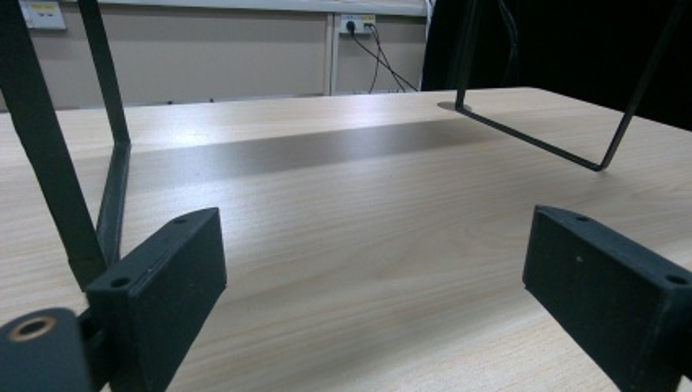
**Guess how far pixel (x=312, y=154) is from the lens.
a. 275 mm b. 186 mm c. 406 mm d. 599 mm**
c

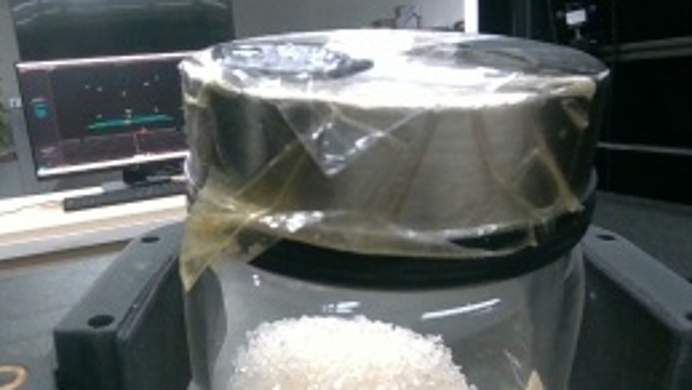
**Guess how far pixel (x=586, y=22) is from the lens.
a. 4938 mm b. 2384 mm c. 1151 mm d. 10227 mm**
c

